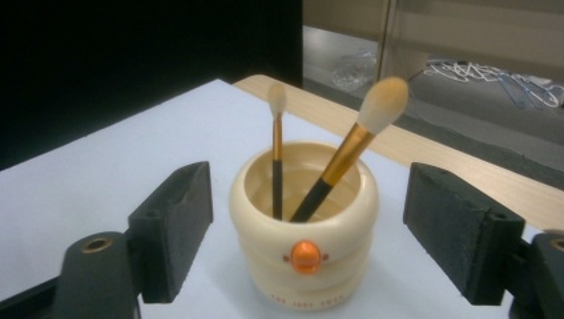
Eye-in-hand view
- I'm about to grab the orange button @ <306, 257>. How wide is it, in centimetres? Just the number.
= 2.1
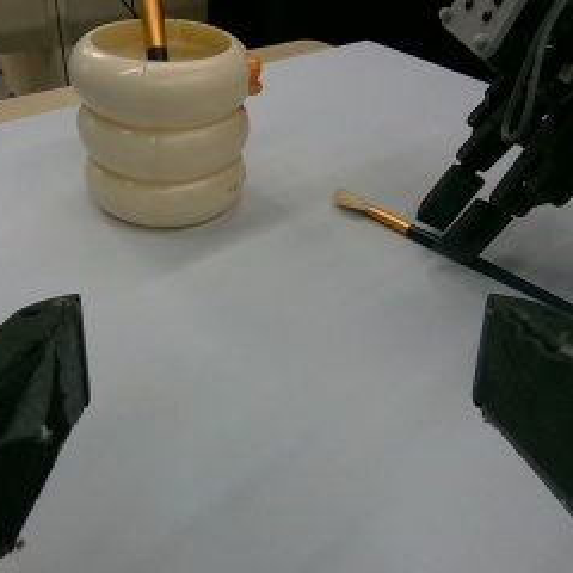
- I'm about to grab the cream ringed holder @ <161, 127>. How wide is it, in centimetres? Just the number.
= 9.7
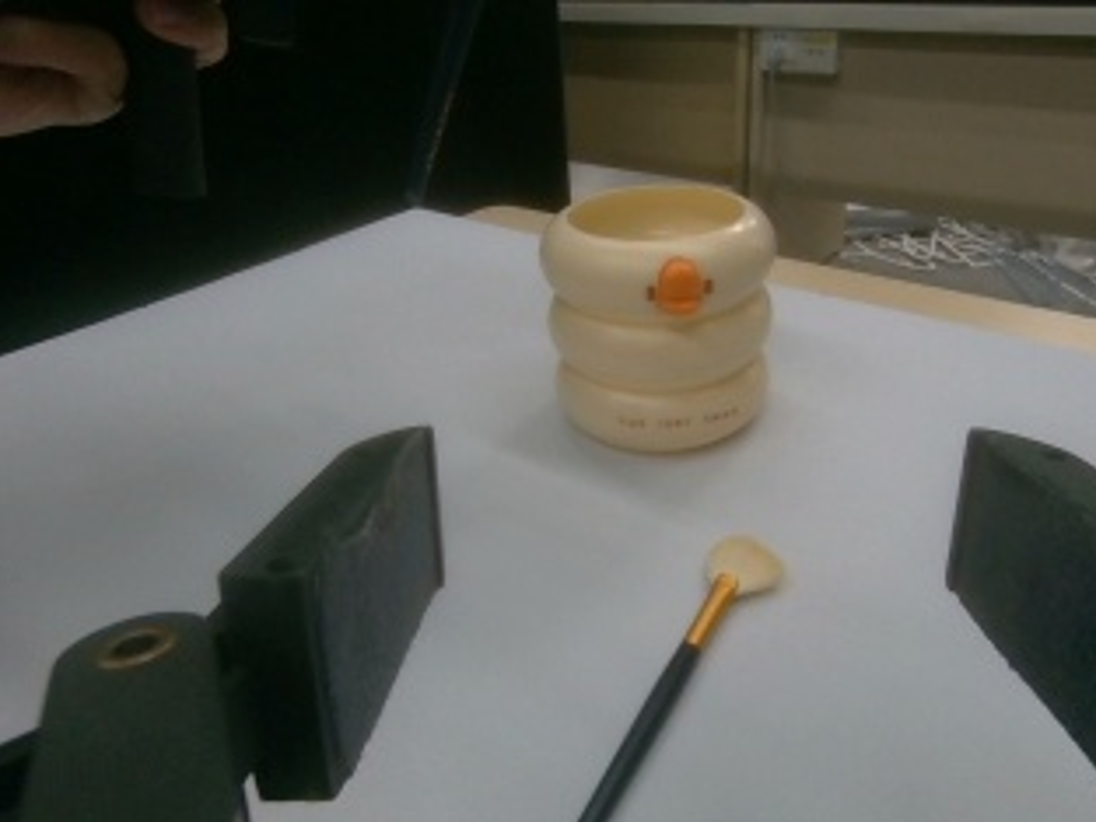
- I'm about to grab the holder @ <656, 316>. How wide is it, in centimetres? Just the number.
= 9.4
